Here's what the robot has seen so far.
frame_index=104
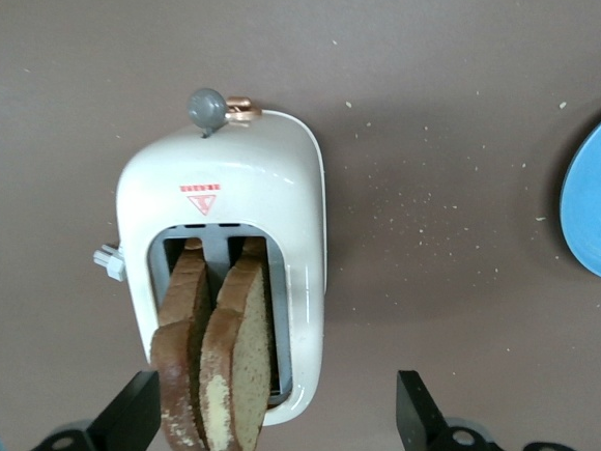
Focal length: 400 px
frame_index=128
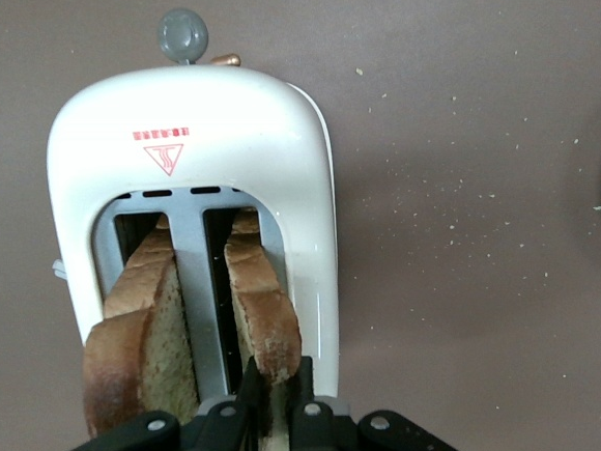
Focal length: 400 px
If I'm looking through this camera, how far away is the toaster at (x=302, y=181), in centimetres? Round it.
18 centimetres
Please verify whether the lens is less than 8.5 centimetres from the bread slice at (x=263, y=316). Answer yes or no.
no
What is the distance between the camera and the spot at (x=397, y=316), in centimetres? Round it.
36 centimetres
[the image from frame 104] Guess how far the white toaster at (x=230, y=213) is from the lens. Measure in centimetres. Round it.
25 centimetres
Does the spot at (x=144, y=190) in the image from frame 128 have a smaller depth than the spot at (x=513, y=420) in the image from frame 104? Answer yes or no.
yes
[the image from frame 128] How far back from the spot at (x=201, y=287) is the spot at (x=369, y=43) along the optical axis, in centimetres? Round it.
11 centimetres
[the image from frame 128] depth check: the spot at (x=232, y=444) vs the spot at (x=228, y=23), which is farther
the spot at (x=228, y=23)
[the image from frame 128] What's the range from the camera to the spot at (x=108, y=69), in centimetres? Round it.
32 centimetres
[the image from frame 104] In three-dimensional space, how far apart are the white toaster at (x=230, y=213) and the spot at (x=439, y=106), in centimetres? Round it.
24 centimetres
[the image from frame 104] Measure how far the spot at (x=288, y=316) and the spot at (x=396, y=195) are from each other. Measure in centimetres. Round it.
19 centimetres
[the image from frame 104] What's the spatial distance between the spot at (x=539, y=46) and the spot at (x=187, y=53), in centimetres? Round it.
31 centimetres
